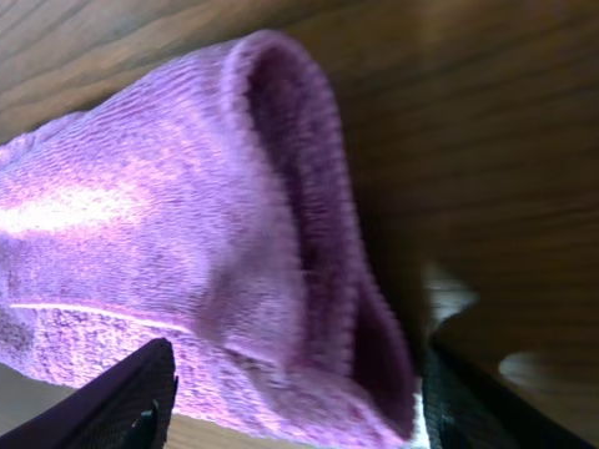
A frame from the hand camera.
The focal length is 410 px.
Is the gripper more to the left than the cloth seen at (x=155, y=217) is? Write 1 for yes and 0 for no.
0
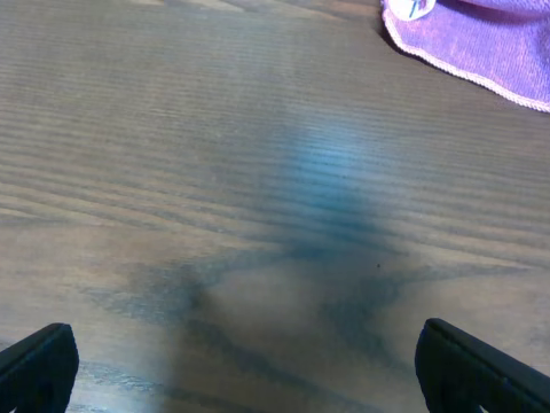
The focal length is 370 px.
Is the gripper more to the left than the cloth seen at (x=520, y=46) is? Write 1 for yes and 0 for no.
1
